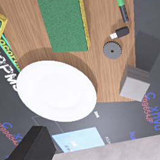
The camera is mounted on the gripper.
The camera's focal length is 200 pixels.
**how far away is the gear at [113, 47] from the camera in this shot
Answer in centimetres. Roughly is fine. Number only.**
40

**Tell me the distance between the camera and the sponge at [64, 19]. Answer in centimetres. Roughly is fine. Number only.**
37

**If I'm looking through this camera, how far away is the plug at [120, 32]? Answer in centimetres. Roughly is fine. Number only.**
38

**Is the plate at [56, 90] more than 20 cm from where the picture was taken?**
Yep.

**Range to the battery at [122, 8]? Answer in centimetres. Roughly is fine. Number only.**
35

